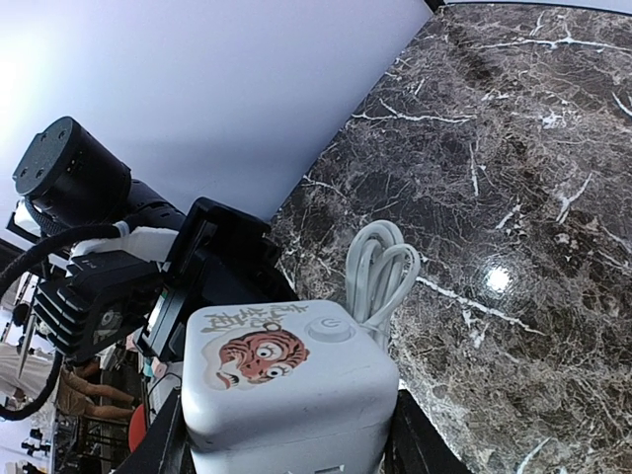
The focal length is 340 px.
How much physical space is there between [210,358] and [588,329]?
0.313m

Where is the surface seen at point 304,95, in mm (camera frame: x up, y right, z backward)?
(289, -5, -645)

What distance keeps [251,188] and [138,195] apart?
482 millimetres

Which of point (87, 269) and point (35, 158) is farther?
point (35, 158)

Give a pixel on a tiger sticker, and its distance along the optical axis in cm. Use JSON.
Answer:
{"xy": [258, 357], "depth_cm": 8.7}

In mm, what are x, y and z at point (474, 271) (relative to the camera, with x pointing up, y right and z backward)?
(-36, 183, -338)

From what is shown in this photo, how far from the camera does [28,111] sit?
1.468ft

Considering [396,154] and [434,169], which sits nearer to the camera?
[434,169]

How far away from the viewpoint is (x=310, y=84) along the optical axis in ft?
2.096

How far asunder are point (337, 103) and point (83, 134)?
596 millimetres

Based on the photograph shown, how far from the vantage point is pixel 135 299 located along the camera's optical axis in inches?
4.88

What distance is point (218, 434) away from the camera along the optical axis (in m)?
0.071

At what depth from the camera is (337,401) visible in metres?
0.077

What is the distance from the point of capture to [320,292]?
0.505 m

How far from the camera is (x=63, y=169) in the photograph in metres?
0.150

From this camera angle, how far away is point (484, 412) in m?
0.263

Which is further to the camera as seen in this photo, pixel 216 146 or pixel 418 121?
pixel 216 146

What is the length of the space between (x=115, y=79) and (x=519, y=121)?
64.9 cm
